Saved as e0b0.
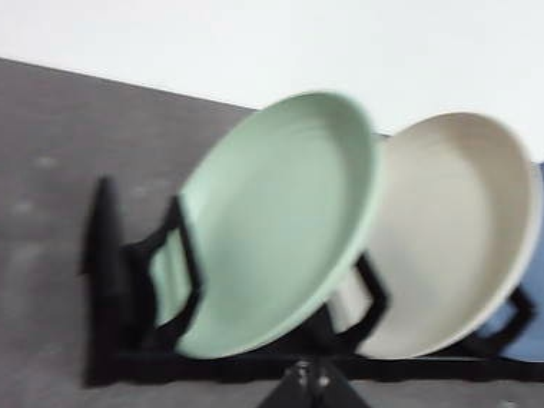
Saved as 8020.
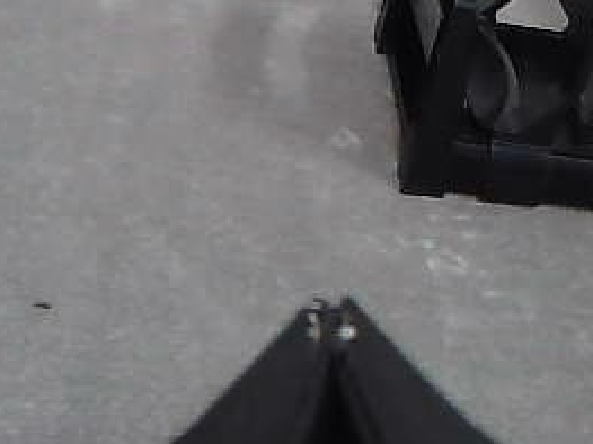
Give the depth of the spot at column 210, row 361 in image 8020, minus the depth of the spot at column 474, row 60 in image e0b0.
-23 in.
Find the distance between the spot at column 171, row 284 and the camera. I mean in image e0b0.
19 in.
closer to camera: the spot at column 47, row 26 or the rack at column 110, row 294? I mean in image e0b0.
The rack at column 110, row 294.
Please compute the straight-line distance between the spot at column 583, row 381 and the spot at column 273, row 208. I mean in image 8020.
4 in.
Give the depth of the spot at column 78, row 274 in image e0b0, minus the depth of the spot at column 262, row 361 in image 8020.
15 in.
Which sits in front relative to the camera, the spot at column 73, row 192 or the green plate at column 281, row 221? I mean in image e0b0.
The green plate at column 281, row 221.
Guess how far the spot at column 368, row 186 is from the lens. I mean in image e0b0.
16 in.
